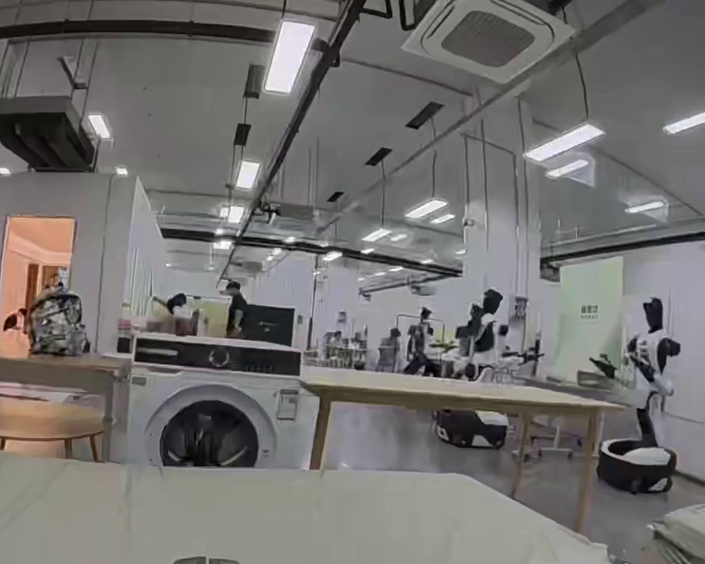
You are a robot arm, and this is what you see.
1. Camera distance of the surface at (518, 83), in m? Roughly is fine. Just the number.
5.3
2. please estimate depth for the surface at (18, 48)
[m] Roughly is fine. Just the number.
4.8
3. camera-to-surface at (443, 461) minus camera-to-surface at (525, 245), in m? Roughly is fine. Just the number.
-3.3
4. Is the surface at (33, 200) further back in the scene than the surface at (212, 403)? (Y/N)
Y.
